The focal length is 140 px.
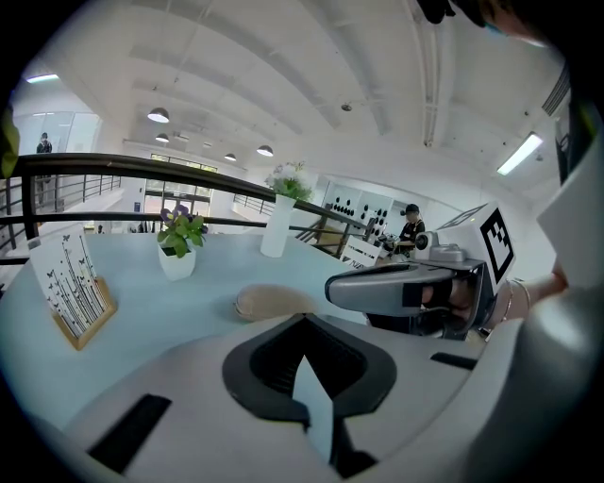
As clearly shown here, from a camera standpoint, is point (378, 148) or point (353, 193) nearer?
point (378, 148)

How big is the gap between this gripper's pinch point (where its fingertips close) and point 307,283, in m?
0.334

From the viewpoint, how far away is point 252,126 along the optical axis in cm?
364.9

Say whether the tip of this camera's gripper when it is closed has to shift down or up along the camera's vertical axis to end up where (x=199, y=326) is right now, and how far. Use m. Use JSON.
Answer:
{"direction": "down", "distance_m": 0.082}

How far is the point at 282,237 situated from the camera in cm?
54.6

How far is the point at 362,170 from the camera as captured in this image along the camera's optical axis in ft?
10.664

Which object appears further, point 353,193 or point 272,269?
point 353,193

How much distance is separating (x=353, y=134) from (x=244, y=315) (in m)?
4.565

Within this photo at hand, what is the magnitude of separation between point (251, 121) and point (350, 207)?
439.9 centimetres

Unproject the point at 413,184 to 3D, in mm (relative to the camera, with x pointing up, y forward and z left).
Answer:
(1327, 2611, -2545)

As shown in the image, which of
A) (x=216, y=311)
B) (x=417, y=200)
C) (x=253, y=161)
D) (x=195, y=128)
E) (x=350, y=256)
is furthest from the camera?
(x=253, y=161)

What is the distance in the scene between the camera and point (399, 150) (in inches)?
104.96

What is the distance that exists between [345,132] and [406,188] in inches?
89.10

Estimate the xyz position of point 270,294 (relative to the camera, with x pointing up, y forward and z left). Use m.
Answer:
(-0.101, 0.264, 0.061)

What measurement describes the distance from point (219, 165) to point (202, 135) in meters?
1.485

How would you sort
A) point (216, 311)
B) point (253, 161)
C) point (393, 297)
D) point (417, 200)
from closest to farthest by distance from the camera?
point (393, 297)
point (216, 311)
point (417, 200)
point (253, 161)

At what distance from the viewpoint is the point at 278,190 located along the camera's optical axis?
18.61 inches

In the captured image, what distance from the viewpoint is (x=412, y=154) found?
2508 mm

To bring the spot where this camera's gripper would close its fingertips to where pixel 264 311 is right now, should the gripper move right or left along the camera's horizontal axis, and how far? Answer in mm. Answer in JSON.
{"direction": "left", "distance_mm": 73}

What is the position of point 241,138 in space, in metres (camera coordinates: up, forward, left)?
(3.730, 4.179, 2.153)

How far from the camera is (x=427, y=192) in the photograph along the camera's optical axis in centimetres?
245.3

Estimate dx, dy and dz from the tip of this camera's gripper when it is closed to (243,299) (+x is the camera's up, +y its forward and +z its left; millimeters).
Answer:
(-49, 125, 113)

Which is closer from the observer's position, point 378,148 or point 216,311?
point 216,311

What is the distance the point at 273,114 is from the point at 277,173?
4288 mm

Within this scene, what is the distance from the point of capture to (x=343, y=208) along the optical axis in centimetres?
525.1

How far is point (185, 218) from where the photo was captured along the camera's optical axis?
228 mm

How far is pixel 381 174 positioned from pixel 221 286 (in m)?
3.876
